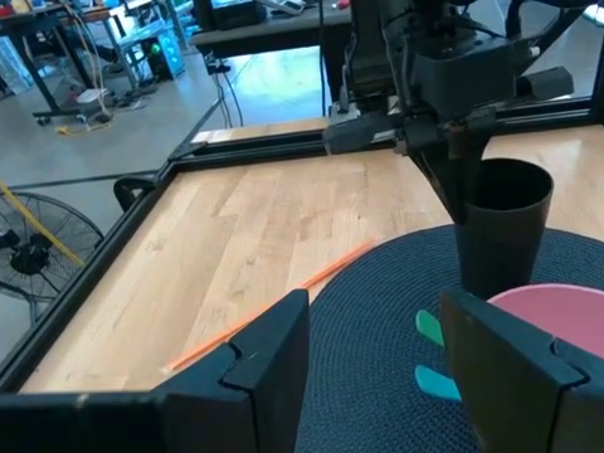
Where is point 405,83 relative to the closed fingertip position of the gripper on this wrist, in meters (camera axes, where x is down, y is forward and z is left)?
(-0.120, 0.173, -0.054)

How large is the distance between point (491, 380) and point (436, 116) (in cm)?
24.0

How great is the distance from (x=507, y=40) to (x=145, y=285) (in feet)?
1.516

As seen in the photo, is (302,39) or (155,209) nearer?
(155,209)

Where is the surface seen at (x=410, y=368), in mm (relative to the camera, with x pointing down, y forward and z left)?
(122, 344, -94)

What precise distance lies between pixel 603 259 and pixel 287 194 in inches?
16.27

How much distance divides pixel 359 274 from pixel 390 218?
11.3cm

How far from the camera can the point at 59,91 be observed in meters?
4.618

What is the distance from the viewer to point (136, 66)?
4.707m

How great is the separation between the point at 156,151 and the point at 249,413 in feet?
11.199

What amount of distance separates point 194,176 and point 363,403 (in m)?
0.527

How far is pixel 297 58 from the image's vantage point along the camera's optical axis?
4.173m

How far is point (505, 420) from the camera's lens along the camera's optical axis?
71mm

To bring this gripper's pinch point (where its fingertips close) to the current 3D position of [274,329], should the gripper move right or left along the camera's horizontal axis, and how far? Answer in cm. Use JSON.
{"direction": "left", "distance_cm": 2.4}

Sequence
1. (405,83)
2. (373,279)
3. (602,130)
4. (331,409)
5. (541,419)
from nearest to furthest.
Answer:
(541,419) → (405,83) → (331,409) → (373,279) → (602,130)

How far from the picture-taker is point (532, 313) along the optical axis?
11.67 inches

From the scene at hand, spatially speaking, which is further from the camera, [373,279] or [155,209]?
[155,209]

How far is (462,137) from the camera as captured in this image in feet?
0.939

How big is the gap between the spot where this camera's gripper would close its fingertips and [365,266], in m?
0.355

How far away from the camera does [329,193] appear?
0.606 meters

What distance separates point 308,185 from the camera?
0.635 m

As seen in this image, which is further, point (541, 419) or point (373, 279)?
point (373, 279)

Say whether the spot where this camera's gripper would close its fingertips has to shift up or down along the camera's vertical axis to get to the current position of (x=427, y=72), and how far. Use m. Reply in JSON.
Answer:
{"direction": "up", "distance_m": 0.116}

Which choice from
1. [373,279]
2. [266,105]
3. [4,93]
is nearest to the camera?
[373,279]

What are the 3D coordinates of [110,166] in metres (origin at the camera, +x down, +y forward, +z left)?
(-0.445, 3.150, 1.423)

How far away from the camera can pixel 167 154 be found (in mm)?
3144

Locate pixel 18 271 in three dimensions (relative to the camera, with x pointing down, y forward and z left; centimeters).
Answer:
(17.6, 168.2, 111.3)
